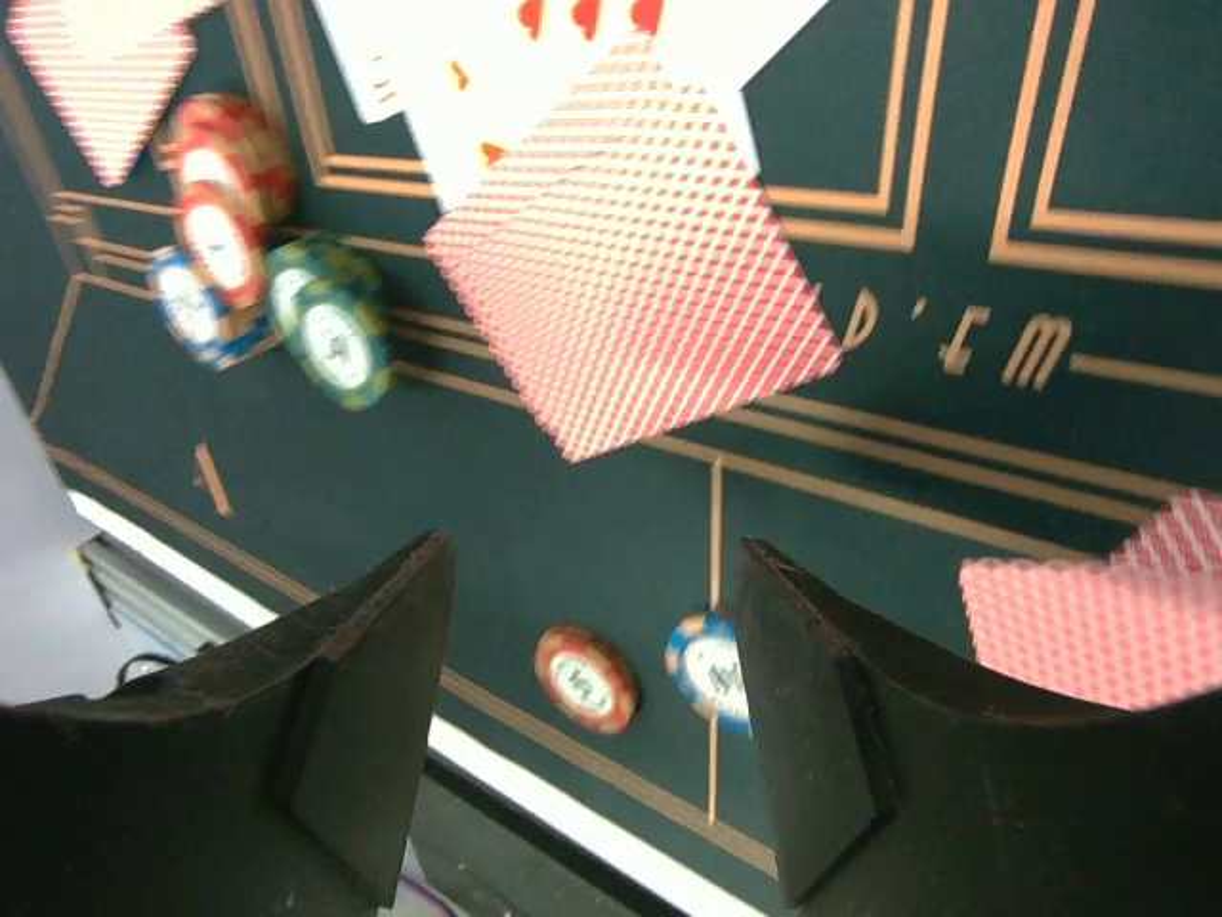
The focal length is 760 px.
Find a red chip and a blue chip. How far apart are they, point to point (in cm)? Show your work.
Red chip: pixel (583, 673), depth ≈ 25.1 cm
Blue chip: pixel (701, 648), depth ≈ 21.0 cm
Gap in the image plane ≈ 3.9 cm
Depth gap = 25.1 − 21.0 = 4.1 cm
Distance = √(gap in the image plane² + depth gap²) = √(3.9² + 4.1²) = 5.7 cm
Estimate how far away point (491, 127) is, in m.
0.175
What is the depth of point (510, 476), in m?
0.235
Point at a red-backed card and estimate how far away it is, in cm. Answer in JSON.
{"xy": [107, 100], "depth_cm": 26.2}
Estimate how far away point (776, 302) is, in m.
0.154
